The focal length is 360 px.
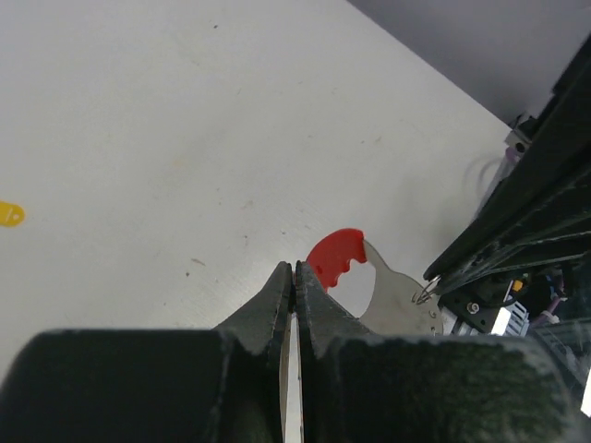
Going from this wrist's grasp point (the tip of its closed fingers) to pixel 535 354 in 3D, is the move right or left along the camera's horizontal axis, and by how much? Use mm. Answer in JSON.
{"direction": "right", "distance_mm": 22}

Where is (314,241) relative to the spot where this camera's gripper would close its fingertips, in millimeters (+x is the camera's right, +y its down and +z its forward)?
(21, 0, 265)

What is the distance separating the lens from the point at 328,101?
500 millimetres

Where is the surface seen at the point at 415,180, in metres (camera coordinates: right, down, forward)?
(0.161, -0.060, 0.488)

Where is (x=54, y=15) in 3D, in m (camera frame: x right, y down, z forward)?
(-0.293, -0.255, 0.435)

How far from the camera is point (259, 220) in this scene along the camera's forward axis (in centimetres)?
40.6

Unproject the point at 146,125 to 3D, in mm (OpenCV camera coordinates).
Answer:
(-172, -114, 413)

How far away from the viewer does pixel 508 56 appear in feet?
1.882

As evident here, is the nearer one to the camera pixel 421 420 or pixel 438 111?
pixel 421 420

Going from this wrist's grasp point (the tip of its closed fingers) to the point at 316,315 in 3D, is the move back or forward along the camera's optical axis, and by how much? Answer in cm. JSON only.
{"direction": "back", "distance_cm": 6.0}

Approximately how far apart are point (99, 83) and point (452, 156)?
0.473 m

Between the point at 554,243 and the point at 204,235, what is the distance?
30.6cm

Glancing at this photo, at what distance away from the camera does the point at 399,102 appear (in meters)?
0.537

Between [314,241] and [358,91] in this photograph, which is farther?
[358,91]

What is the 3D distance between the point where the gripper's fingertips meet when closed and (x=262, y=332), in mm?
72

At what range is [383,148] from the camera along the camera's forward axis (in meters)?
0.496

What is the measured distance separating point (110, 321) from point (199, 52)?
1.149 ft

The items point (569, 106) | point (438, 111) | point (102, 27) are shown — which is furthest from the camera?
point (438, 111)

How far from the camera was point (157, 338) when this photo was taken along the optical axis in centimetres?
3.4

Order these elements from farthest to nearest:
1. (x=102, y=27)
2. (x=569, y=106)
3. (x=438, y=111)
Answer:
(x=438, y=111)
(x=102, y=27)
(x=569, y=106)

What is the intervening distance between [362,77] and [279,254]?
1.021ft

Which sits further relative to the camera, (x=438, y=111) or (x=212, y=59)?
(x=438, y=111)

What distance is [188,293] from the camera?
1.171 ft

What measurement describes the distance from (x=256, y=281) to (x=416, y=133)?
0.324 meters

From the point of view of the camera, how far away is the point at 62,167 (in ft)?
1.212

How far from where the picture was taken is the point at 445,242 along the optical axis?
46.4cm

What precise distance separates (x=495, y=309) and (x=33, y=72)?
0.608 meters
